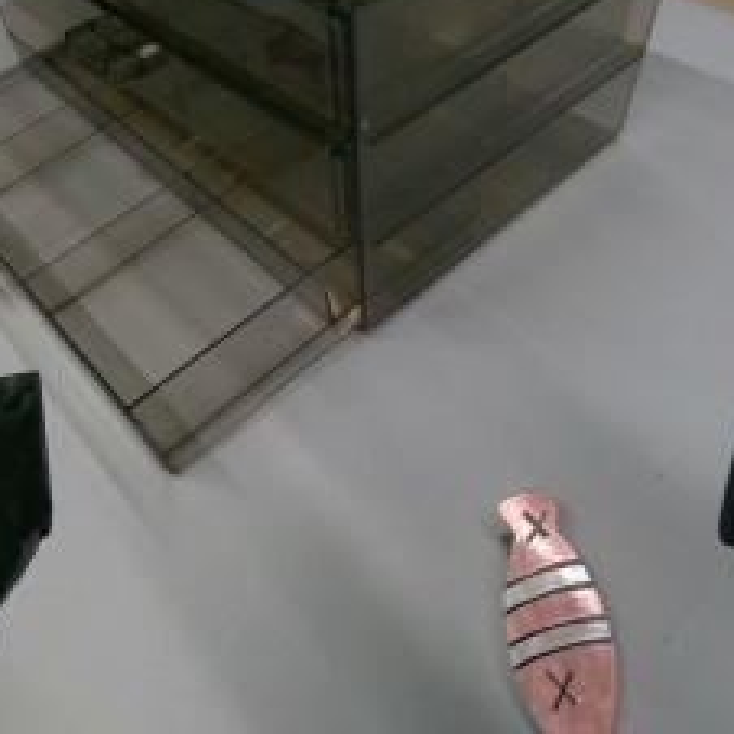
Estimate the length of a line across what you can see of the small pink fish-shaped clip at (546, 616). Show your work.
Actual size ≈ 2.1 cm
Endpoints: (508, 623), (601, 607)
Apparent size = sqrt((601 - 508)^2 + (623 - 607)^2) = 94 px
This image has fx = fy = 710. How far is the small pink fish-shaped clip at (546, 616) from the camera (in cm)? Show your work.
Distance = focal length * actual size / apparent size = 710 * 2.1 / 94 = 15.9 cm
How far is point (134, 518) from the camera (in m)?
0.19
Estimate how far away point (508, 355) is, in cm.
21.0
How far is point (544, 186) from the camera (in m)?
0.24
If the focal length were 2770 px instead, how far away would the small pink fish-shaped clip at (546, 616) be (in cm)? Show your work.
Distance = focal length * actual size / apparent size = 2770 * 2.1 / 94 = 61.9 cm
